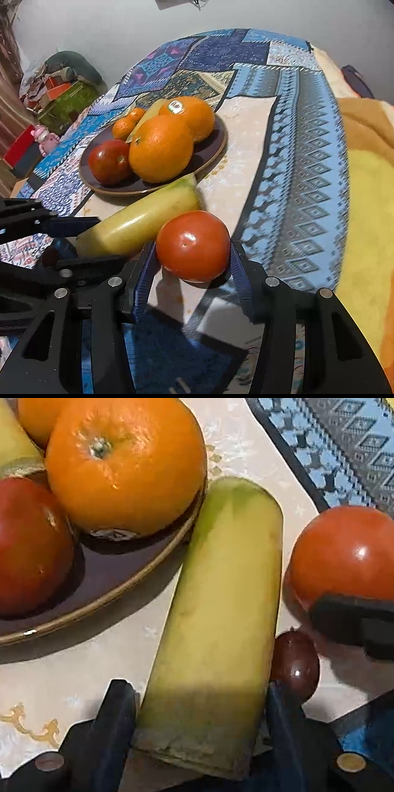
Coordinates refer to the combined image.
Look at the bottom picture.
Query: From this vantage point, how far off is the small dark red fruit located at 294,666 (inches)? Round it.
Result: I'd say 5 in.
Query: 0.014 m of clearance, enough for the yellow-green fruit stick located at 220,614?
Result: No
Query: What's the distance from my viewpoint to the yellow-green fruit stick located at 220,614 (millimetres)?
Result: 117 mm.
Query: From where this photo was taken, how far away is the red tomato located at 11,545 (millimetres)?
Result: 108 mm from the camera.
